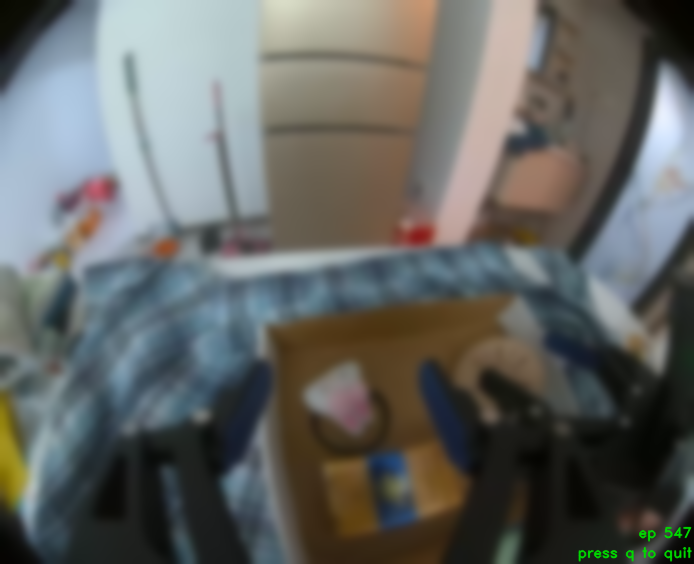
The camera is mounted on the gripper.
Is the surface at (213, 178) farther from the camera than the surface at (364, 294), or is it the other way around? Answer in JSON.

{"answer": "surface at (213, 178)"}

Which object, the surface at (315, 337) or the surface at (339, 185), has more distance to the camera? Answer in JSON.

{"answer": "surface at (339, 185)"}

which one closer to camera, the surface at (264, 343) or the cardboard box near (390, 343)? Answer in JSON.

{"answer": "surface at (264, 343)"}

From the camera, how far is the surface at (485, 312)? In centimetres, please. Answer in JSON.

{"answer_cm": 23.8}

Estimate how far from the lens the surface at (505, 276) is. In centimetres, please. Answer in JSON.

{"answer_cm": 29.7}

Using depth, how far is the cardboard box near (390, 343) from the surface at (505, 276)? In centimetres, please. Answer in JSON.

{"answer_cm": 19.0}

